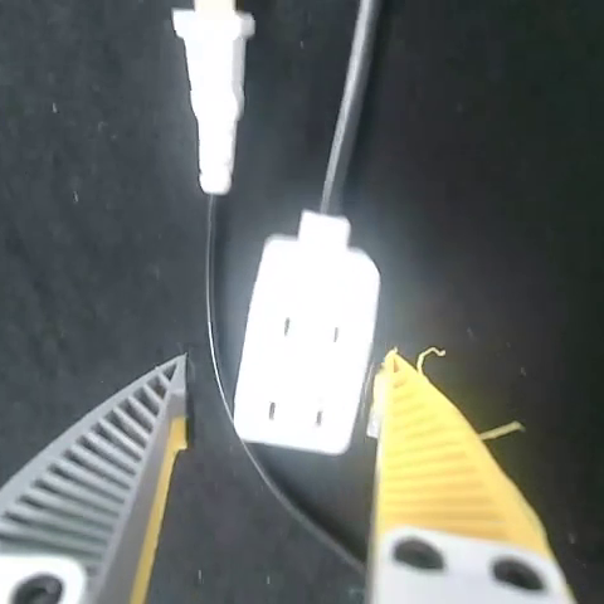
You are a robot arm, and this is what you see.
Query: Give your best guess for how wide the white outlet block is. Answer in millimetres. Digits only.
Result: 29
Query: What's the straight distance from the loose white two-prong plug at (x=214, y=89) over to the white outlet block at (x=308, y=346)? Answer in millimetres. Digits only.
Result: 59
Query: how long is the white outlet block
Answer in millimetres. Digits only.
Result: 56
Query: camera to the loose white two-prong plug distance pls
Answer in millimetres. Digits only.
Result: 121
